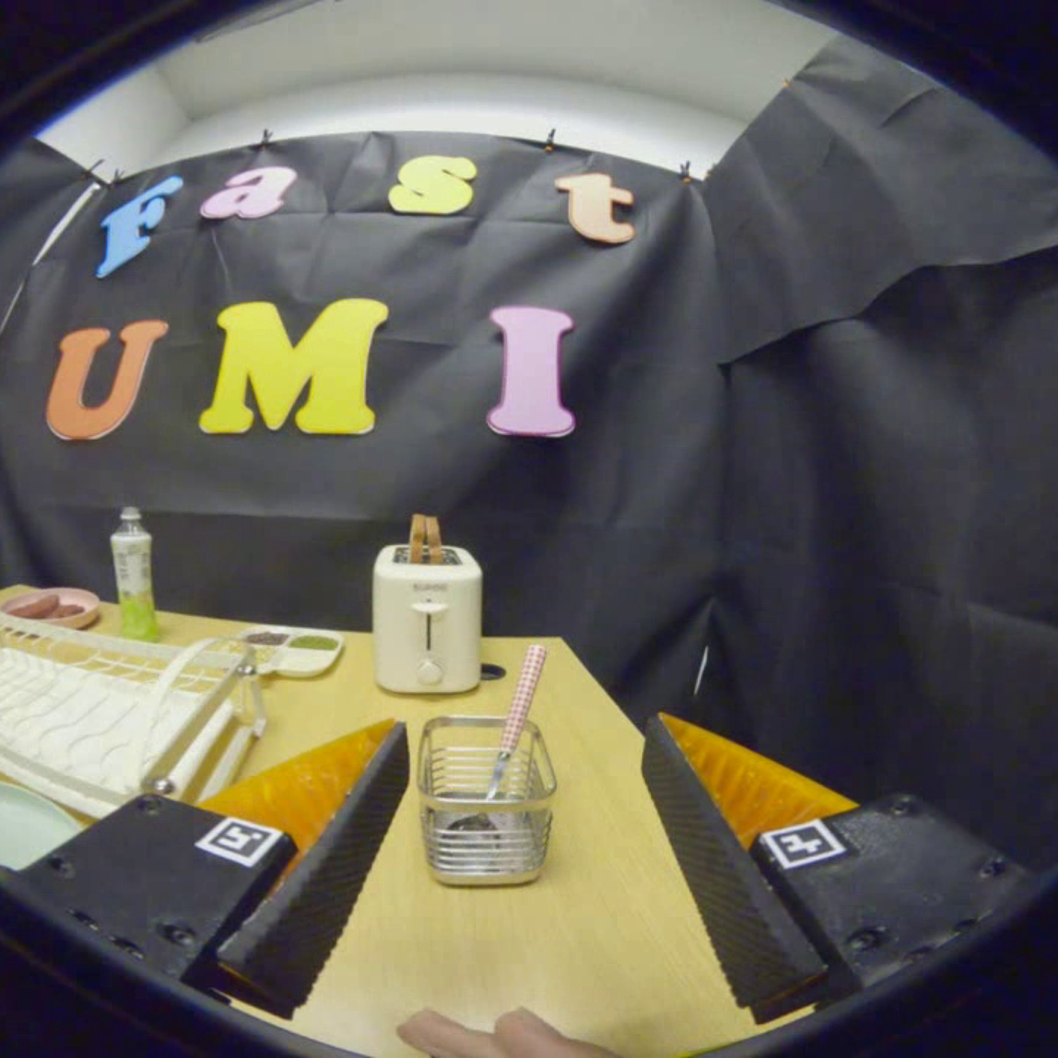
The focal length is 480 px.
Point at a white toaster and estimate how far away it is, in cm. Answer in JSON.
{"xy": [428, 592], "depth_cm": 50.3}
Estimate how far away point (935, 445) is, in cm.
42.6
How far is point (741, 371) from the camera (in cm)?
89.6
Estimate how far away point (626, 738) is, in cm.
43.9
